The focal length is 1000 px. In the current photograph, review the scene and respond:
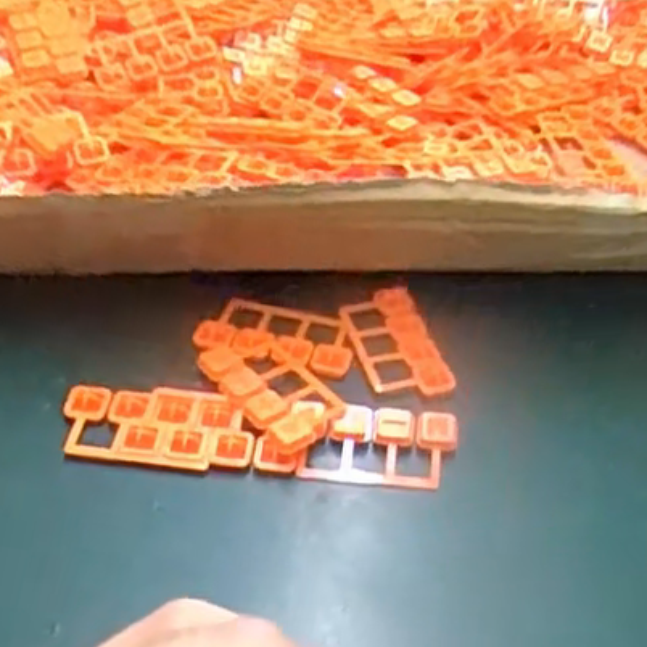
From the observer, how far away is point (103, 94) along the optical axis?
45.5 cm

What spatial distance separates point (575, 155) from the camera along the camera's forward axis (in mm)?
433

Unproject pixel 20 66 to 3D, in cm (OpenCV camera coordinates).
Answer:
(-13.0, -11.0, 45.6)

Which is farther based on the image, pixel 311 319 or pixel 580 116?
pixel 580 116

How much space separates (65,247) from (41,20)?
0.17m

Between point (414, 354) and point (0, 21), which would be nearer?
point (414, 354)

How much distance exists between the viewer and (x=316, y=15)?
1.671ft

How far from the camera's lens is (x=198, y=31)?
1.590ft

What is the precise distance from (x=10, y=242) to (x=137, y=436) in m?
0.08

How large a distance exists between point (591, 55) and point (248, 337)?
0.815ft

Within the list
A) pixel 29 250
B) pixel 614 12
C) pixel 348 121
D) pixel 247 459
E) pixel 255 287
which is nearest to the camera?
pixel 247 459

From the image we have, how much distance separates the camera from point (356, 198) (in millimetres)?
333

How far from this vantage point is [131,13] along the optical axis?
1.594 feet

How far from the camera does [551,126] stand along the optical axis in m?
0.45

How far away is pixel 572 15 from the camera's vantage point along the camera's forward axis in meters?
0.51

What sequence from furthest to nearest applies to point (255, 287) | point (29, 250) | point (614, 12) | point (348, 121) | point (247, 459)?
point (614, 12) > point (348, 121) > point (255, 287) > point (29, 250) > point (247, 459)

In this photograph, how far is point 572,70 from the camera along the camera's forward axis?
477mm

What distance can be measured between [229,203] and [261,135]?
0.09 m

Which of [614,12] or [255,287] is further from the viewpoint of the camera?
[614,12]

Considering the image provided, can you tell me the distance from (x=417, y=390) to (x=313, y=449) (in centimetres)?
4.7

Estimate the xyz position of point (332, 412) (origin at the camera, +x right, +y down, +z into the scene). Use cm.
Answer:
(0.3, 2.9, 32.4)

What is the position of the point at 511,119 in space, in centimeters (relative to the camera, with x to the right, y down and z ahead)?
(8.3, -8.9, 44.5)

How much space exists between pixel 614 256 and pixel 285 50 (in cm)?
19.6
